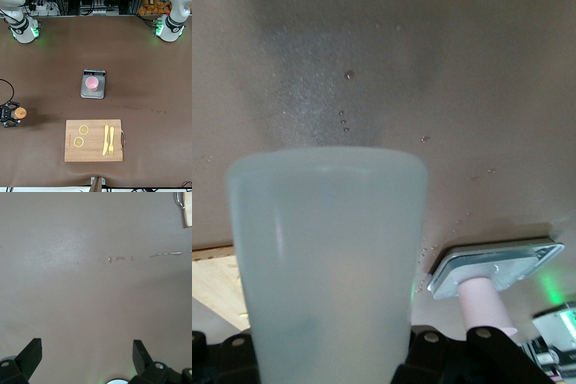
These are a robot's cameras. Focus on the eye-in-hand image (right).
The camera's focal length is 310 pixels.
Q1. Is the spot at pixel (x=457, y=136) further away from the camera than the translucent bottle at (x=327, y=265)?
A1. Yes.

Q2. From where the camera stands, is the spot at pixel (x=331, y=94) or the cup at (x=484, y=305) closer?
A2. The spot at pixel (x=331, y=94).

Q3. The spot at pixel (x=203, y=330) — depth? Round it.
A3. 24 inches.

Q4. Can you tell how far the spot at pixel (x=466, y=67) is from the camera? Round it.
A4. 9 inches.

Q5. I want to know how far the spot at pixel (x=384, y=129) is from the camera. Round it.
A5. 11 inches.

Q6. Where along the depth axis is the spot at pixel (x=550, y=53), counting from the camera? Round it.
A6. 10 inches.

